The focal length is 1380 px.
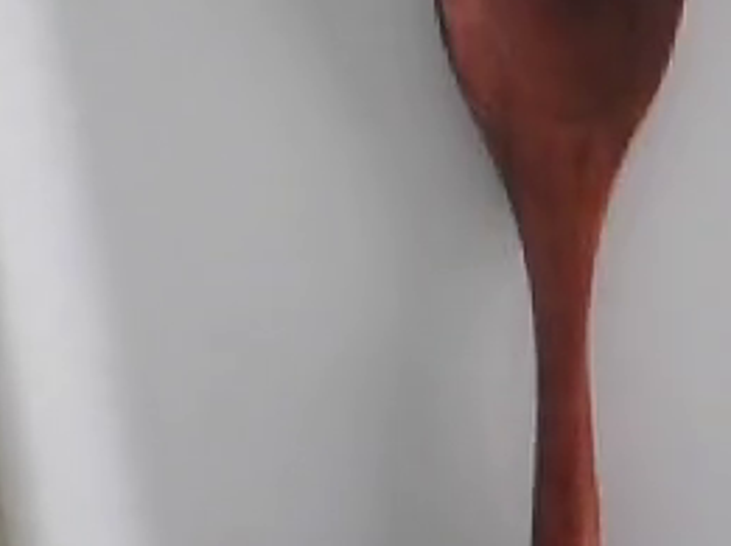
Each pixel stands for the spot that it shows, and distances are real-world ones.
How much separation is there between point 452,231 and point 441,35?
0.03m

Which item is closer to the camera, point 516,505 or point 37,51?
point 516,505

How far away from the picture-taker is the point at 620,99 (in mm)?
218

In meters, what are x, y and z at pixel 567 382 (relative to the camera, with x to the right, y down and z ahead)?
(0.032, 0.017, 0.217)

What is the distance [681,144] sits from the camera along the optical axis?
229 millimetres

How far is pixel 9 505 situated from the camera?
239 mm

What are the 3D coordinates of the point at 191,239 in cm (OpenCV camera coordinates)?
(-2.9, -0.6, 24.0)

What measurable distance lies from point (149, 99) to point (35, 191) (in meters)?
0.02

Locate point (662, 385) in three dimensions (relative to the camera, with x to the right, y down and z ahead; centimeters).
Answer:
(4.9, 1.9, 22.4)

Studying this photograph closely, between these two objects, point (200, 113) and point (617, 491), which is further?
point (200, 113)

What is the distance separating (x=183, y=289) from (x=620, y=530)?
8.3cm

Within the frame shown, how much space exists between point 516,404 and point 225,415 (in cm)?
4.8

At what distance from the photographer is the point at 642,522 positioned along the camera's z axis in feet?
0.72

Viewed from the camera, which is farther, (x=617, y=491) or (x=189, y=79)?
(x=189, y=79)

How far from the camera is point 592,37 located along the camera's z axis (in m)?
0.22

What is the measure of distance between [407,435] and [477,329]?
0.02 m

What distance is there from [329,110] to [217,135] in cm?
1.9

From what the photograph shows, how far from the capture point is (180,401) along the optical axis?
0.774ft

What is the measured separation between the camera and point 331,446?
23.1 cm

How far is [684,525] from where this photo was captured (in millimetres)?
220

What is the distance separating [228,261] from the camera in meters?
0.24
